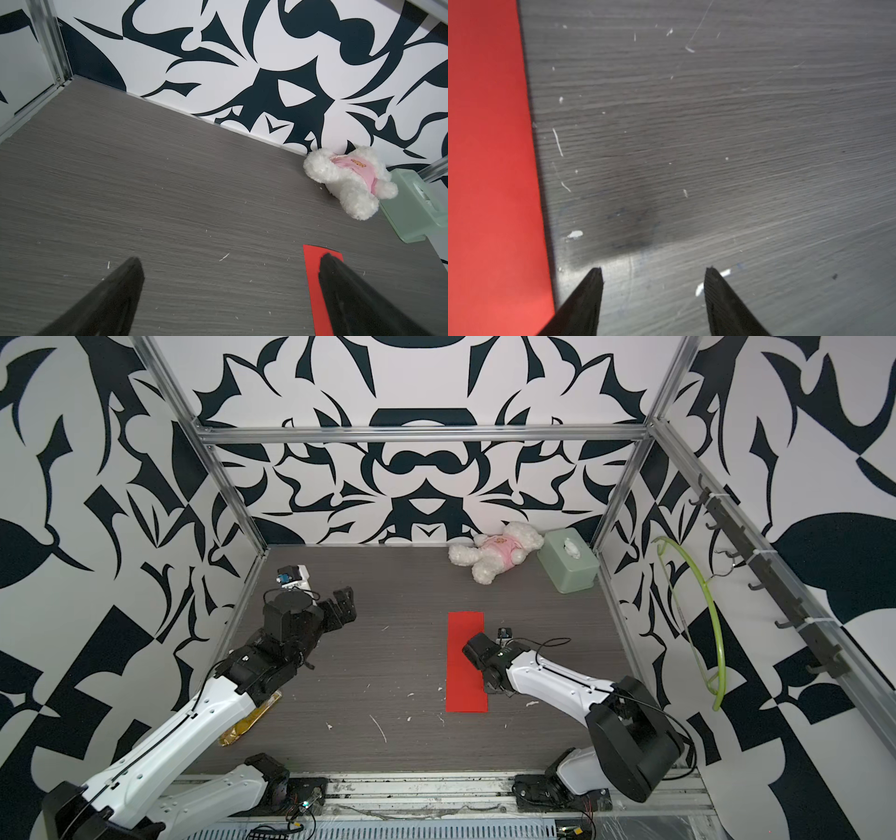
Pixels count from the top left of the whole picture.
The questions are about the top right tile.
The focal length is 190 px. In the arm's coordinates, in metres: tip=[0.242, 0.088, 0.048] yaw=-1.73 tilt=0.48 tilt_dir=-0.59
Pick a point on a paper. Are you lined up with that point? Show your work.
Paper: at (465, 160)
Spot straight below the gripper: (646, 244)
Gap right in the picture ≈ -0.103 m
Gap up in the picture ≈ 0.054 m
Picture right, in the arm's axes = (cos(yaw), sin(yaw)) = (cos(-1.73), sin(-1.73)) = (-0.159, -0.987)
Picture up, in the arm's axes = (-sin(yaw), cos(yaw)) = (0.987, -0.159)
Move = gap right × picture right + gap up × picture up = -0.103 × (-0.159, -0.987) + 0.054 × (0.987, -0.159) = (0.070, 0.093) m
Target = tip + move = (0.242, 0.088) + (0.070, 0.093) = (0.312, 0.181) m
Distance to move = √(0.070² + 0.093²) = 0.116 m
Lined up (within 0.02 m)? 0.116 ≥ 0.02, so no
